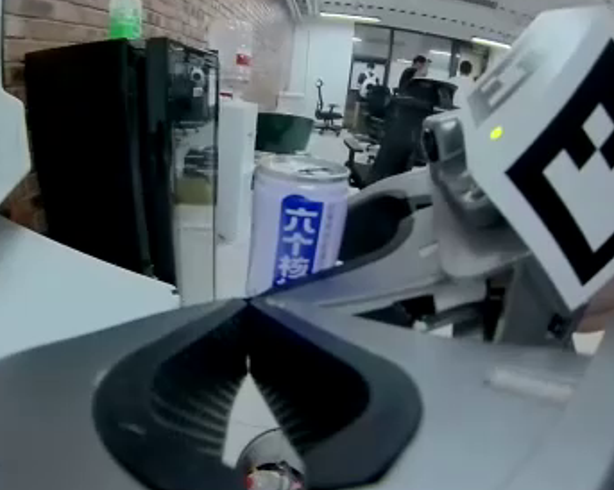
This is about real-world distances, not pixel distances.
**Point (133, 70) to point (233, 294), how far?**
1108 millimeters.

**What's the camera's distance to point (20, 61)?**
305 millimeters.

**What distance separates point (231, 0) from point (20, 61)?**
1731 millimeters.

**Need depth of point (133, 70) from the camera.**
351 millimeters.

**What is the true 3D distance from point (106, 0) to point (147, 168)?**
679 millimeters.

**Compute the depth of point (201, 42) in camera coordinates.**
1162 millimeters.

